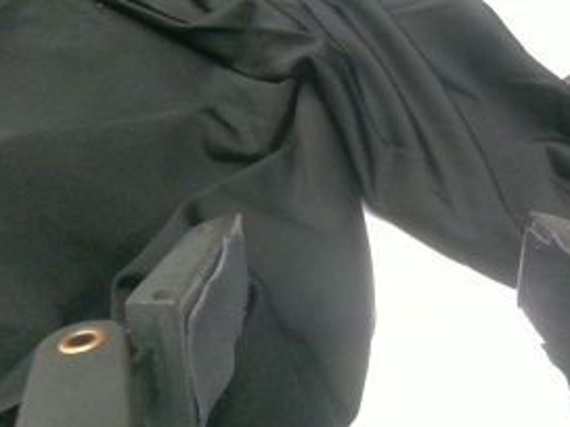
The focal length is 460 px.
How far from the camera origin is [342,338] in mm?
156

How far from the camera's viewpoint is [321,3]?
23.8 cm

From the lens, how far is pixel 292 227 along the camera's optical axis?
178mm

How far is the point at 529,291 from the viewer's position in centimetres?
9.1

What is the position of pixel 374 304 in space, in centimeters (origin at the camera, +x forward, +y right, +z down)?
(16.5, 3.3, 3.4)

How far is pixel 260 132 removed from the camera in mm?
202

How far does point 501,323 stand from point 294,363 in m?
0.082

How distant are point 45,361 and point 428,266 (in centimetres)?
14.3

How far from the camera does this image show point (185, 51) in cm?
23.0

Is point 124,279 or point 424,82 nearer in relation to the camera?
point 124,279

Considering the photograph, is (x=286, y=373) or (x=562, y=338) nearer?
(x=562, y=338)

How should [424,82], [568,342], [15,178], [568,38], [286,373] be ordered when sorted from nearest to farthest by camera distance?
[568,342] < [286,373] < [15,178] < [424,82] < [568,38]

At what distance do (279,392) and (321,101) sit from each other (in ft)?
0.433

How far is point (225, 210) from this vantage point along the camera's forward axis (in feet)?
0.582

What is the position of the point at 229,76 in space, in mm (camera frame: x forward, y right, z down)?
(222, -26, -65)

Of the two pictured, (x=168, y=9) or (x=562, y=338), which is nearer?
(x=562, y=338)

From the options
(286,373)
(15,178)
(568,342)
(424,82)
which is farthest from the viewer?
(424,82)

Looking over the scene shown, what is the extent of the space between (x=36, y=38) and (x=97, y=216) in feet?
0.358

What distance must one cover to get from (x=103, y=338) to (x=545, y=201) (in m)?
0.193

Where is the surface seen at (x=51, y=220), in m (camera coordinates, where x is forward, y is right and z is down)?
(0.168, -0.080, 0.003)

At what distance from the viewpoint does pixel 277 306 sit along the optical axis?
0.521ft

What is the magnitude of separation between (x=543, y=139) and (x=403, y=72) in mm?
76

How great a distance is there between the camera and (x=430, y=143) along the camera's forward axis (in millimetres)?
203
